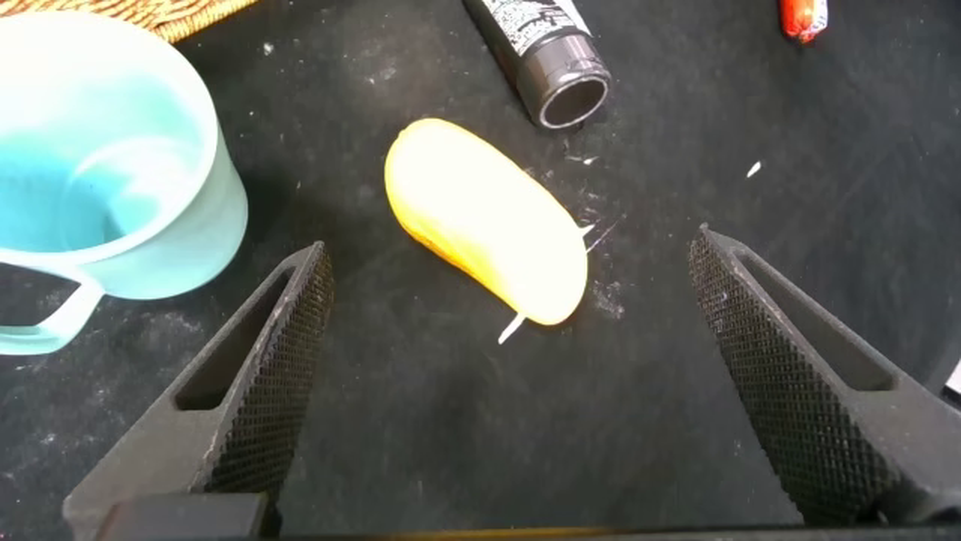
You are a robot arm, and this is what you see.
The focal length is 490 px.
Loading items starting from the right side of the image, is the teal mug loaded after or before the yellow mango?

after

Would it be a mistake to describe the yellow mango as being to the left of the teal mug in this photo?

yes

